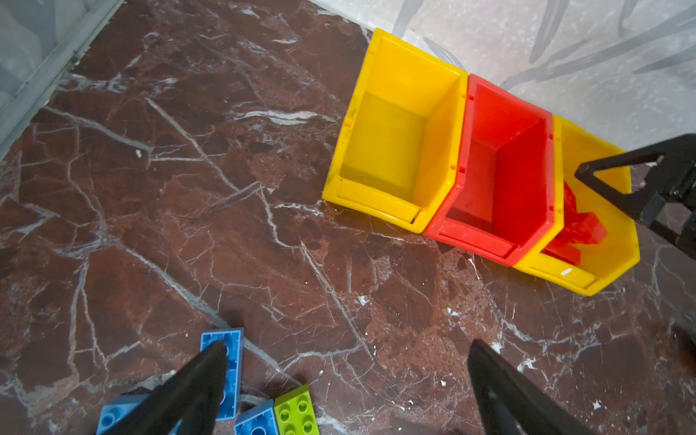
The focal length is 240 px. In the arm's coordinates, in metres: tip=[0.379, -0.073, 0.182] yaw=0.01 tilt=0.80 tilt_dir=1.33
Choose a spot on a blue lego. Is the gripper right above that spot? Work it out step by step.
Blue lego: at (252, 419)
Going straight down, the gripper lands at: (304, 320)
Offset right in the picture ≈ -0.043 m
Offset up in the picture ≈ -0.072 m
Picture right, in the arm's axes = (cos(yaw), sin(yaw)) = (cos(0.01), sin(0.01)) = (1.000, 0.010)
Picture up, in the arm's axes = (-sin(yaw), cos(yaw)) = (-0.010, 1.000)
Move = offset right × picture right + offset up × picture up = -0.043 × (1.000, 0.010) + (-0.072) × (-0.010, 1.000) = (-0.042, -0.072) m
Target = tip + move = (0.379, -0.073) + (-0.042, -0.072) = (0.337, -0.145) m
Distance to move = √((-0.042)² + (-0.072)²) = 0.083 m
Lined up (within 0.02 m)? 0.083 ≥ 0.02, so no
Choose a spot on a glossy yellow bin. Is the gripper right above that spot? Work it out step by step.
Glossy yellow bin: at (392, 171)
Going straight down, the gripper lands at: (304, 320)
Offset right in the picture ≈ 0.107 m
Offset up in the picture ≈ 0.167 m
Picture right, in the arm's axes = (cos(yaw), sin(yaw)) = (cos(0.01), sin(0.01)) = (1.000, 0.010)
Picture up, in the arm's axes = (-sin(yaw), cos(yaw)) = (-0.010, 1.000)
Move = offset right × picture right + offset up × picture up = 0.107 × (1.000, 0.010) + 0.167 × (-0.010, 1.000) = (0.105, 0.168) m
Target = tip + move = (0.379, -0.073) + (0.105, 0.168) = (0.484, 0.095) m
Distance to move = √(0.105² + 0.168²) = 0.198 m
Lined up (within 0.02 m)? 0.198 ≥ 0.02, so no
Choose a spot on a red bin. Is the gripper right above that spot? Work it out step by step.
Red bin: at (494, 216)
Going straight down, the gripper lands at: (304, 320)
Offset right in the picture ≈ 0.250 m
Offset up in the picture ≈ 0.117 m
Picture right, in the arm's axes = (cos(yaw), sin(yaw)) = (cos(0.01), sin(0.01)) = (1.000, 0.010)
Picture up, in the arm's axes = (-sin(yaw), cos(yaw)) = (-0.010, 1.000)
Move = offset right × picture right + offset up × picture up = 0.250 × (1.000, 0.010) + 0.117 × (-0.010, 1.000) = (0.249, 0.120) m
Target = tip + move = (0.379, -0.073) + (0.249, 0.120) = (0.628, 0.047) m
Distance to move = √(0.249² + 0.120²) = 0.276 m
Lined up (within 0.02 m)? 0.276 ≥ 0.02, so no
